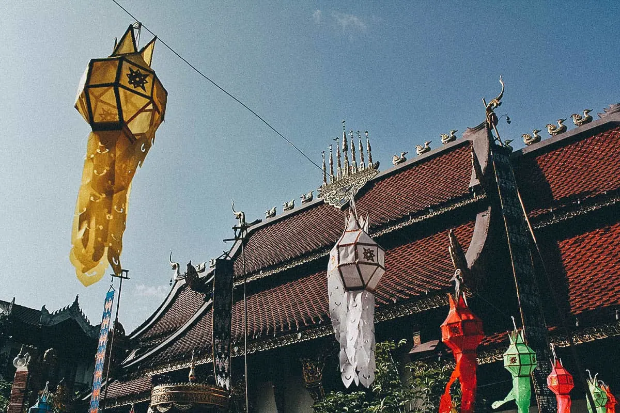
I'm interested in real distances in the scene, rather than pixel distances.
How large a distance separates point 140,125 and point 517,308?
6.90 meters

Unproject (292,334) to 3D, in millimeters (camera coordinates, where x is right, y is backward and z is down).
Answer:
(-331, -9305, 2384)

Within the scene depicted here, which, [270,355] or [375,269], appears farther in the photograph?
[270,355]

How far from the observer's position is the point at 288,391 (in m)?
10.0

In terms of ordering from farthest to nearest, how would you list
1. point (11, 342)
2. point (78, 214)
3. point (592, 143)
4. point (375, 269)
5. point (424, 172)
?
point (11, 342) > point (424, 172) > point (592, 143) > point (375, 269) > point (78, 214)

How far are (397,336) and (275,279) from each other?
4513 millimetres

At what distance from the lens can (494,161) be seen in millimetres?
8359

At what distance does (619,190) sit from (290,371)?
7085 millimetres

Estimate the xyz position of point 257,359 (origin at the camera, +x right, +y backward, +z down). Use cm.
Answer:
(-107, -1024, 313)

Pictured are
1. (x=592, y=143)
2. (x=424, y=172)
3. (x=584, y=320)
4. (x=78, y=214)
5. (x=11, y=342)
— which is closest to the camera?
(x=78, y=214)

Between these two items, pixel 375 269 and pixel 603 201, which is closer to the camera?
pixel 375 269

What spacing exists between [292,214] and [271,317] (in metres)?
5.27

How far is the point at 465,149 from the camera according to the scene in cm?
1296

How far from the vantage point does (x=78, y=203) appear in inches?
157

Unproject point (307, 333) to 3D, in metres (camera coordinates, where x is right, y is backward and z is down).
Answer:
(-0.05, -9.13, 2.32)

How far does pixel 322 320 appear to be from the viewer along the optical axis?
912 cm

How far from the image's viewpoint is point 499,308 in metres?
8.50

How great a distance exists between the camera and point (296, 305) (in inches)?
421

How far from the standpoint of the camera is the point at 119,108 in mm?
4199

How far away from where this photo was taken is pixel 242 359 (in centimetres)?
1040

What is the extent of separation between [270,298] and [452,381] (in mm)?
6308

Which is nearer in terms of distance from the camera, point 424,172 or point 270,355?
point 270,355

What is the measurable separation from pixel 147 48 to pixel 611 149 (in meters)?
9.91
